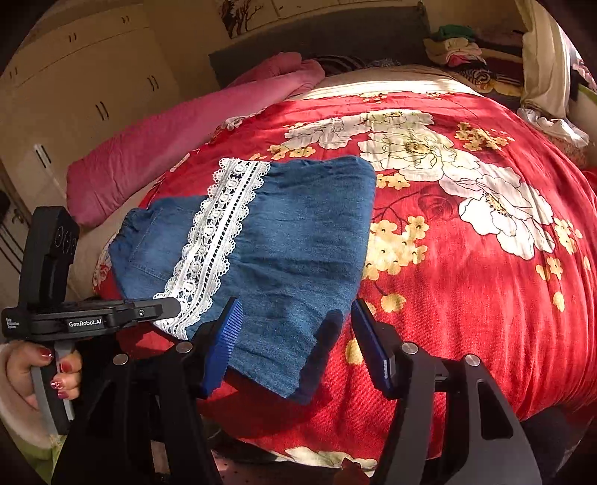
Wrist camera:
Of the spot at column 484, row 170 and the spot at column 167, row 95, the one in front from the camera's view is the spot at column 484, row 170.
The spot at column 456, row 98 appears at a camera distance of 39.7 centimeters.
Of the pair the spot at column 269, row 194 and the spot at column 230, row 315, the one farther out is the spot at column 269, row 194.
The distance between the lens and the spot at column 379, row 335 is 8.4 centimeters.
